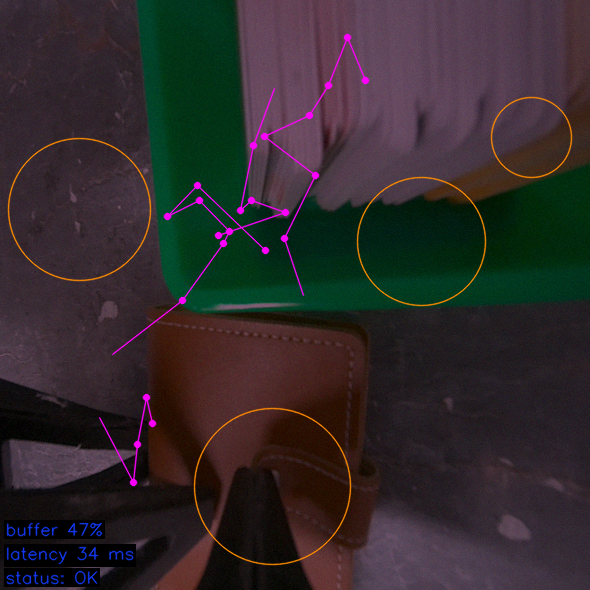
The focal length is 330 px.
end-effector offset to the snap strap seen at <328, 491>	right: 23 mm / down: 3 mm / back: 0 mm
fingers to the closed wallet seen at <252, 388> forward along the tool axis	18 mm
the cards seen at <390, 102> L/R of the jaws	right
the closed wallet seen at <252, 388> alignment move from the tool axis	right: 1 mm / up: 18 mm
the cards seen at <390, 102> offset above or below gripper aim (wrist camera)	up: 90 mm
